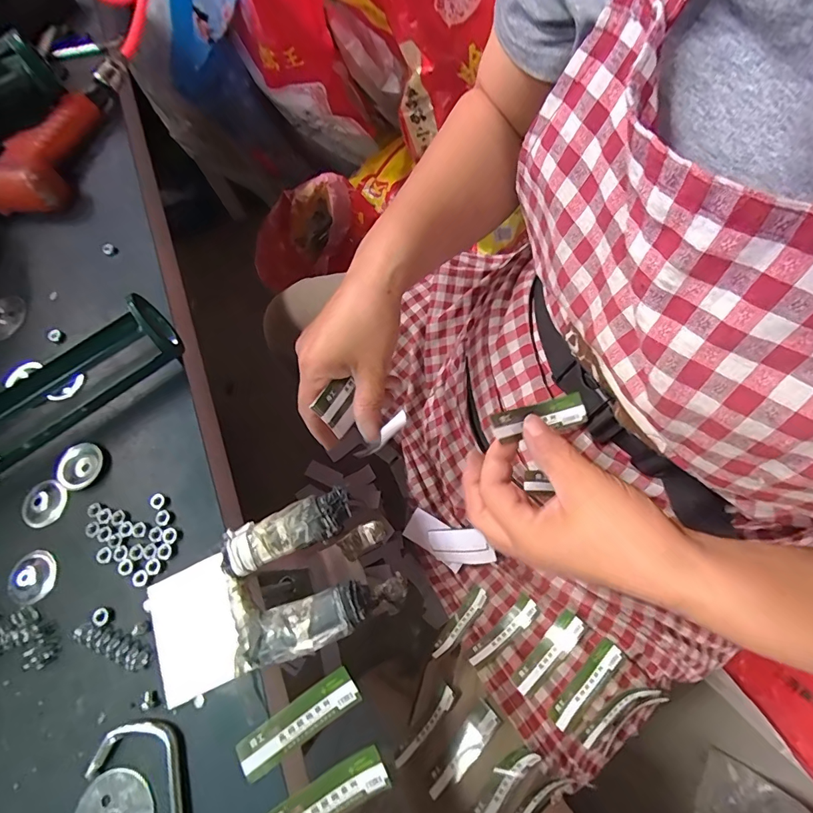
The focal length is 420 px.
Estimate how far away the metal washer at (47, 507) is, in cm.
30.7
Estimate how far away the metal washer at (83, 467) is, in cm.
31.0
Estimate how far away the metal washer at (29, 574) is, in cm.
28.7
